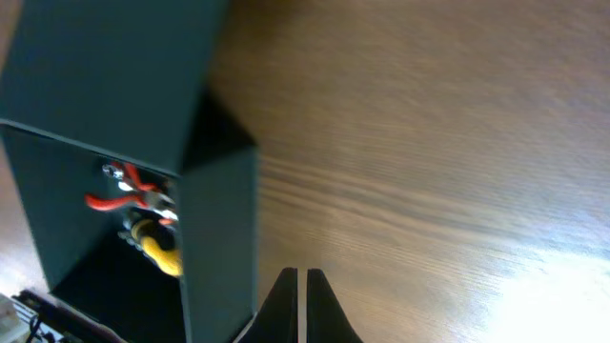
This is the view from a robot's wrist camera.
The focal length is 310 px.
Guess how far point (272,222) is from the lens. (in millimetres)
About 258 millimetres
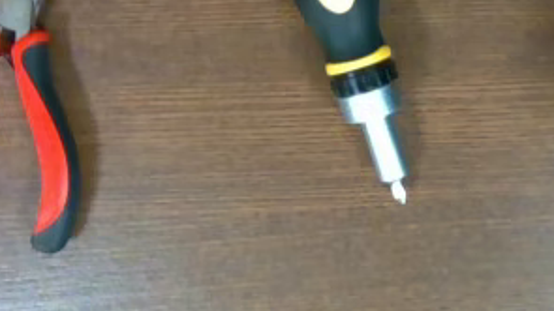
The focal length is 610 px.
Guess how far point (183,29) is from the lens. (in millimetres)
About 240 millimetres
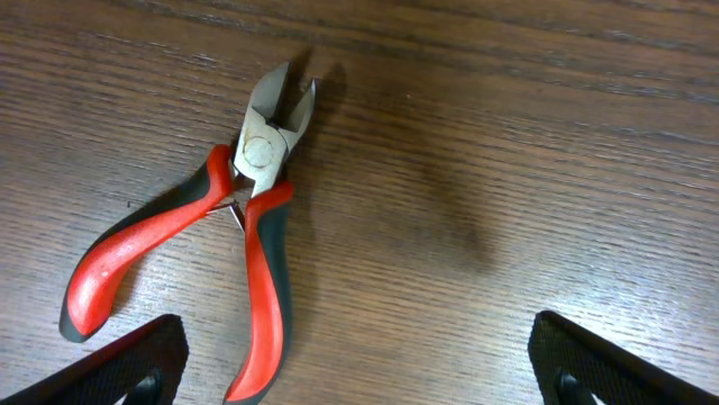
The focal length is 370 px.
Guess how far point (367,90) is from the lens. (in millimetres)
About 96 millimetres
